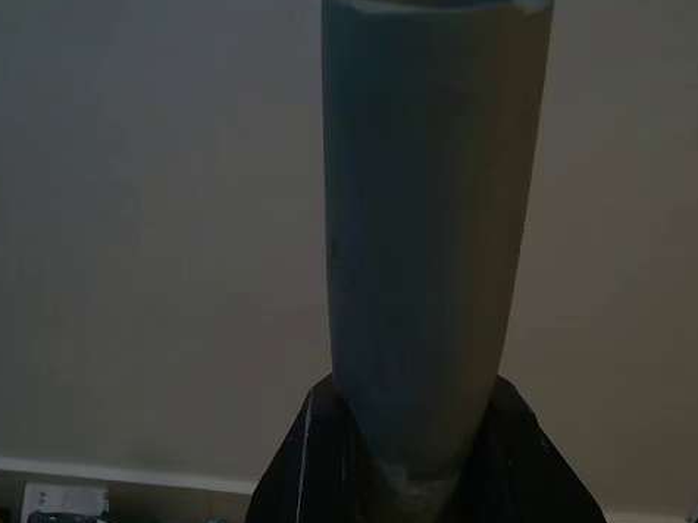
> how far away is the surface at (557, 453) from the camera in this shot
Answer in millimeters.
Along the camera's viewing axis, the surface at (557, 453) is 74 mm out.
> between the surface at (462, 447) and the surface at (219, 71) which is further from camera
Looking at the surface at (462, 447) and the surface at (219, 71), the one further back is the surface at (219, 71).
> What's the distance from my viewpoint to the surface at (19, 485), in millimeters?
The depth of the surface at (19, 485) is 694 mm.
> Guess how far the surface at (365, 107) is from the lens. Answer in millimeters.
The surface at (365, 107) is at a depth of 60 mm.
